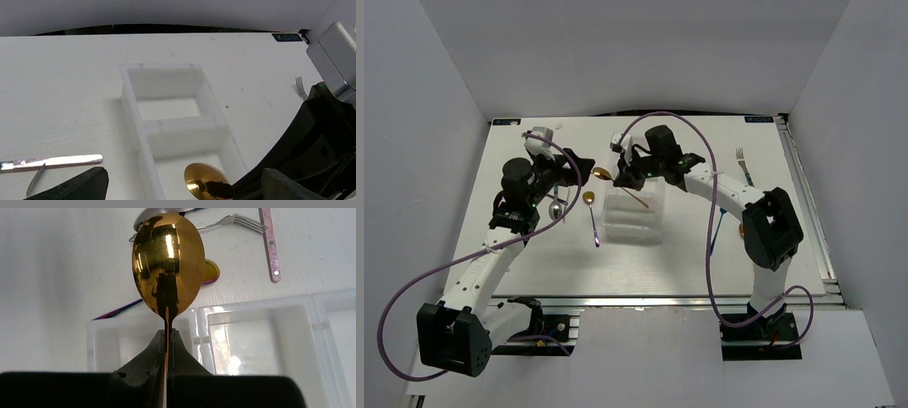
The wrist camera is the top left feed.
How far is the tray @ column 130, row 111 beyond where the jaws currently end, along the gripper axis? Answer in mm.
211 mm

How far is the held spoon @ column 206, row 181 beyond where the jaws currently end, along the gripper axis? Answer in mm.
37 mm

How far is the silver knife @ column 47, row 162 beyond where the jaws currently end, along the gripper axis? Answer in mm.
146 mm

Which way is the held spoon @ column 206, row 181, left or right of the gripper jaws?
Right

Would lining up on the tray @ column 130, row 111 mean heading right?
Nope

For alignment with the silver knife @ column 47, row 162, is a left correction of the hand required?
Yep

